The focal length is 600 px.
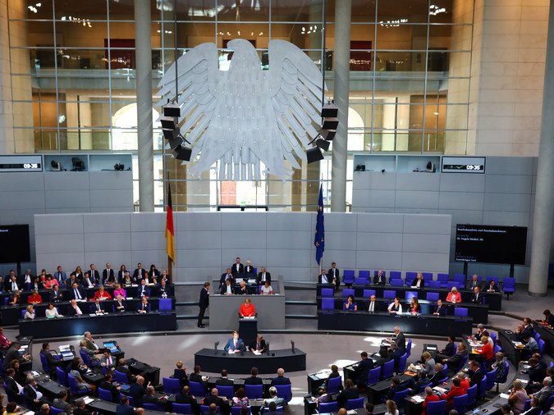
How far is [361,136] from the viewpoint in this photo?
23896mm

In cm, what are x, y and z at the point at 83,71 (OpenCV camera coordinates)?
(-744, -521, 2281)

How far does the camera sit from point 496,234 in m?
20.9

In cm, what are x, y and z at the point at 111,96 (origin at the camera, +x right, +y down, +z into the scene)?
(-638, -428, 2290)

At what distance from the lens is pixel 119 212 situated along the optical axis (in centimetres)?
2136

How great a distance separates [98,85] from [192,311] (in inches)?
398

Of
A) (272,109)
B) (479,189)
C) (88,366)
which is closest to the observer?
(88,366)

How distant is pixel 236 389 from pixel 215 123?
9123 mm

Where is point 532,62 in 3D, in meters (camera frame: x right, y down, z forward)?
(9.29, -5.28, 22.40)

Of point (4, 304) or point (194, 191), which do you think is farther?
point (194, 191)

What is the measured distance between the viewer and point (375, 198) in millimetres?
21920

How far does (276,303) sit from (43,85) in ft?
42.8

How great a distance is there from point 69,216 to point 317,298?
8.55m

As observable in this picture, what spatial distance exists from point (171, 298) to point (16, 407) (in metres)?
7.30

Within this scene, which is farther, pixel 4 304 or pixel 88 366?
pixel 4 304

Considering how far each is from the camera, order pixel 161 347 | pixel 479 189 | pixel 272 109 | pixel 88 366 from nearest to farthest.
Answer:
pixel 88 366, pixel 161 347, pixel 272 109, pixel 479 189

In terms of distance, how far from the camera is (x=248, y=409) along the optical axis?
10230 mm

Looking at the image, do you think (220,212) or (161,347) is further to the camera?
(220,212)

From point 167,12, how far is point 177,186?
6564 millimetres

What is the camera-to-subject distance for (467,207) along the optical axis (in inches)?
866

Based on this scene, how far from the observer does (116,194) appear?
2158cm

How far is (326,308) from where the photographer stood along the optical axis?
17.4 m

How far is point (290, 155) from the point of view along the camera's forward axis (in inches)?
738
